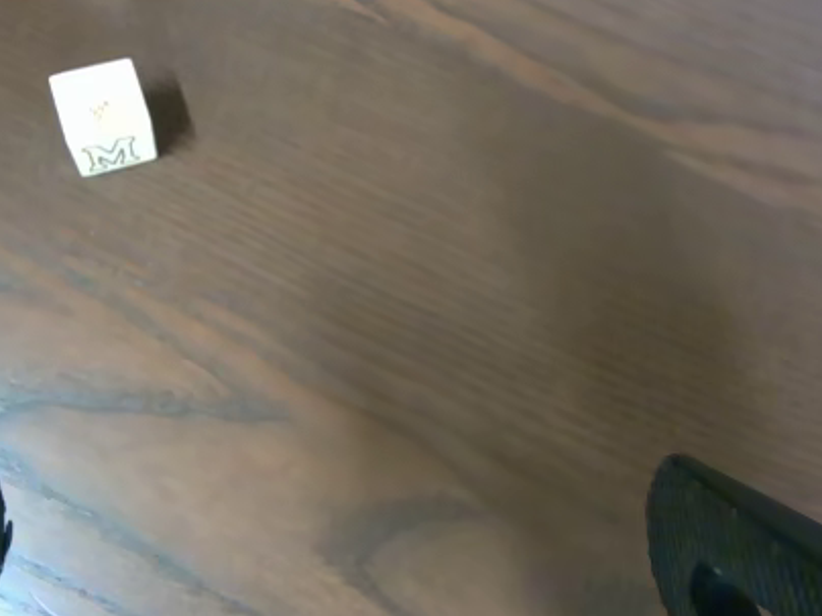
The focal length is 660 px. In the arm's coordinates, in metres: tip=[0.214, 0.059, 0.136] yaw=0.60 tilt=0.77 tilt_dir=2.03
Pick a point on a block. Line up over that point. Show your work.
Block: pixel (98, 94)
Spot straight below the gripper: (259, 502)
Offset right in the image ~ -0.065 m
Offset up in the image ~ 0.139 m
Image right, in the arm's axes = (cos(yaw), sin(yaw)) = (cos(0.60), sin(0.60)) = (0.825, 0.565)
Image up, in the arm's axes = (-sin(yaw), cos(yaw)) = (-0.565, 0.825)
Move = offset right * image right + offset up * image up = -0.065 * (0.825, 0.565) + 0.139 * (-0.565, 0.825) = (-0.132, 0.078) m
Target = tip + move = (0.214, 0.059) + (-0.132, 0.078) = (0.082, 0.137) m
Length of the move = sqrt((-0.132)**2 + 0.078**2) = 0.153 m
Lined up to begin with (within 0.02 m)? 0.153 >= 0.02, so no
